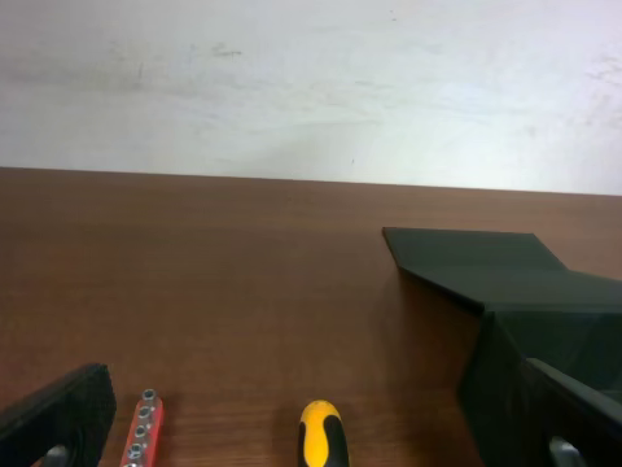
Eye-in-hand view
**Question:** Sideways and up-down adjustment to point the claw at the yellow-black screwdriver (cm)? Answer in JSON. Positive means left and up.
**Answer:** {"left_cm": -0.5, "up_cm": -13.7}

**Question:** how far ahead of the gripper tips is the red bit holder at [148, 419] along its axis
(in cm) Answer in JSON.
**Answer:** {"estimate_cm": 10.8}

**Question:** Is the red bit holder right of the gripper or left of it? Answer in JSON.
**Answer:** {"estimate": "left"}

**Question:** How far does the arm still need to advance before the fingertips are even with the yellow-black screwdriver (cm)? Answer in JSON.
**Answer:** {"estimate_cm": 8.8}

**Question:** For pointing straight at the red bit holder, is the needed shift up or down in the camera frame? Answer in JSON.
**Answer:** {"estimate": "down"}

